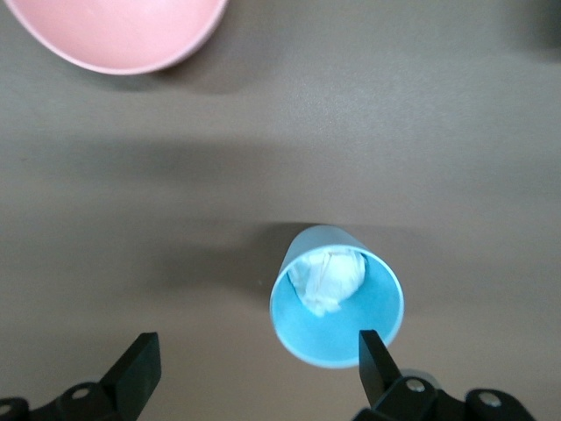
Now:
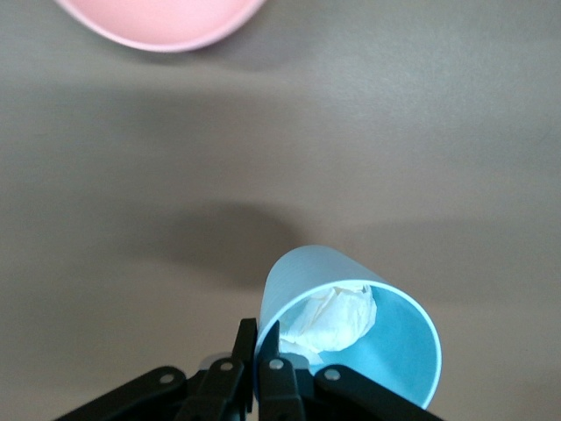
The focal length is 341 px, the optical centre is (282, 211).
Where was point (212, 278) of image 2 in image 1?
[188, 294]
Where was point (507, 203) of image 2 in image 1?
[470, 209]
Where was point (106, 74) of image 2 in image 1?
[85, 102]
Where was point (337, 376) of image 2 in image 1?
on the gripper
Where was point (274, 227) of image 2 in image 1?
[246, 241]
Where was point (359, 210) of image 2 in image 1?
[327, 221]
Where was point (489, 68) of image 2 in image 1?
[437, 83]
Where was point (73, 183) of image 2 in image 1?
[54, 204]
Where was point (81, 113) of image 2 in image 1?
[63, 138]
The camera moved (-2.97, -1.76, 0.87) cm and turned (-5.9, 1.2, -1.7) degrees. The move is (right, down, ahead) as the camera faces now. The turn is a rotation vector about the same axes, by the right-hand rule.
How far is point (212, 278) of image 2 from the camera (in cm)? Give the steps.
In image 1: (188, 294)
Lens distortion: small
Corrected for the turn = (188, 294) rotated by (5.9, -1.2, 1.7) degrees = (180, 255)
Shift in x = 180 - 212 = -32 px
Pixels from centre = 180 - 282 = -102 px
Depth = (focal length * move right - pixels from centre * move ahead) / shift = (341 * (-2.97) - (-102) * 0.87) / (-32) = (-1012.77 - (-88.74)) / (-32) = -924.03 / (-32) = 28.9 cm
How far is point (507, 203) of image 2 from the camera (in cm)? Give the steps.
In image 1: (470, 209)
Lens distortion: small
Corrected for the turn = (470, 209) rotated by (5.9, -1.2, 1.7) degrees = (462, 179)
Shift in x = 462 - 507 = -45 px
Pixels from centre = 462 - 282 = 180 px
Depth = (focal length * move right - pixels from centre * move ahead) / shift = (341 * (-2.97) - 180 * 0.87) / (-45) = (-1012.77 - 156.6) / (-45) = -1169.37 / (-45) = 26.0 cm
